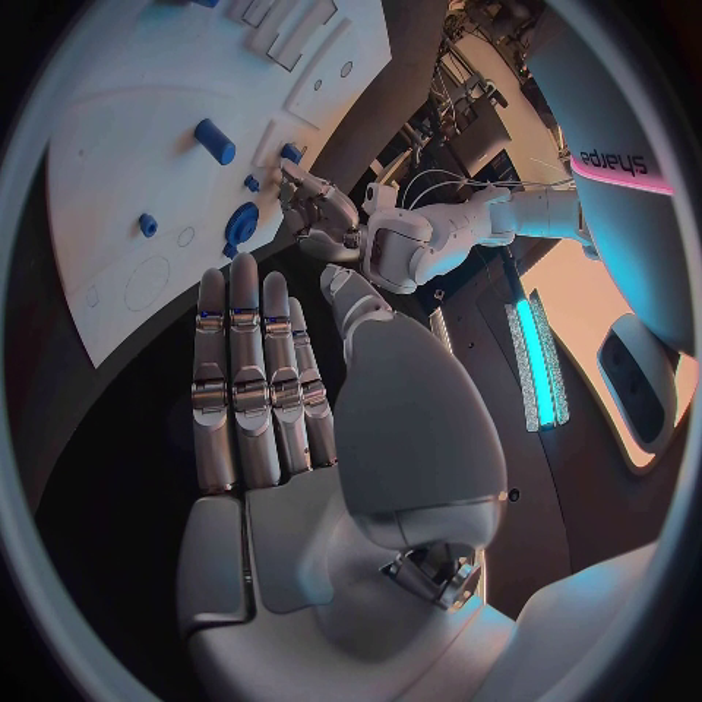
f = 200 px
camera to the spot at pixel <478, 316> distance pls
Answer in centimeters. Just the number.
198
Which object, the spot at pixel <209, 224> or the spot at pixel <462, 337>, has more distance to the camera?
spot at pixel <462, 337>
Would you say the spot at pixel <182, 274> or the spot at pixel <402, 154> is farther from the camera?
spot at pixel <402, 154>
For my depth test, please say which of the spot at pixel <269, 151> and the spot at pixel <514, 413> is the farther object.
spot at pixel <514, 413>
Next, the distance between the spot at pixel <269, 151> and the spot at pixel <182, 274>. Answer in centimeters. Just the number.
17
